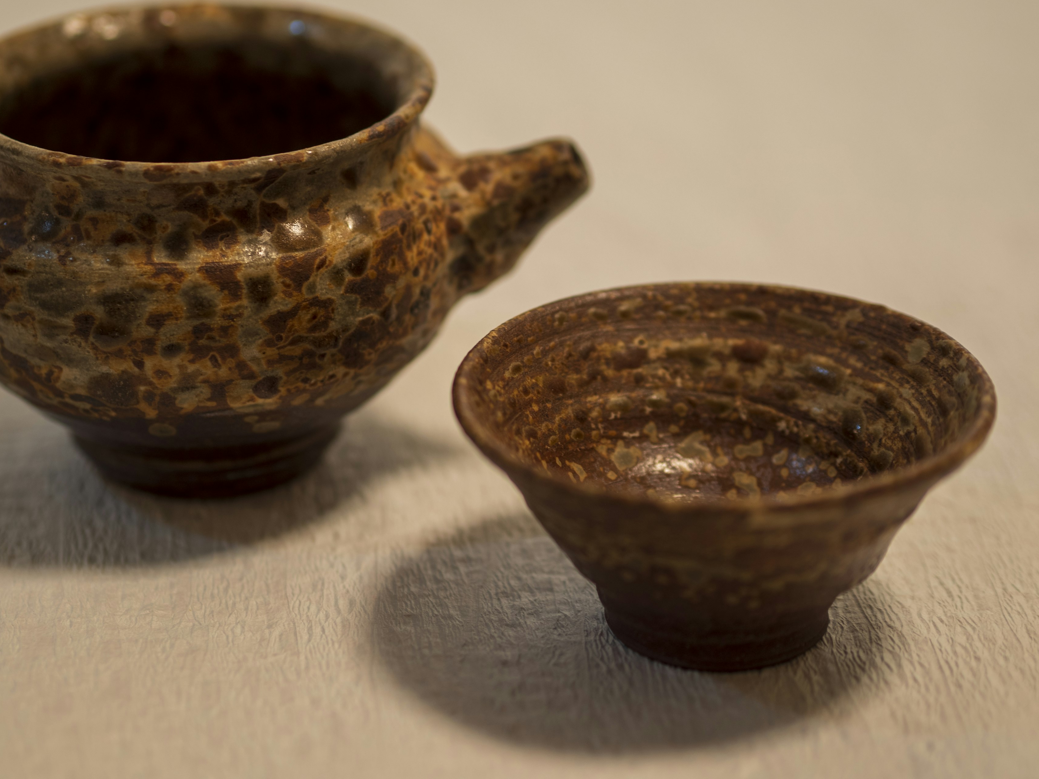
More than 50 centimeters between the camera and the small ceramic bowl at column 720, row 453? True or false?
False
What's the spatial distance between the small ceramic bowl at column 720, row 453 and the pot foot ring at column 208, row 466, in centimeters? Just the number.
7.4
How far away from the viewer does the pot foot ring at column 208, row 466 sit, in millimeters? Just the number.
295
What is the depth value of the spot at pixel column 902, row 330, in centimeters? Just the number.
27.0
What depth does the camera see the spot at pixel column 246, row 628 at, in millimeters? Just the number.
272
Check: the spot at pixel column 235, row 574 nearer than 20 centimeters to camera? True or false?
False
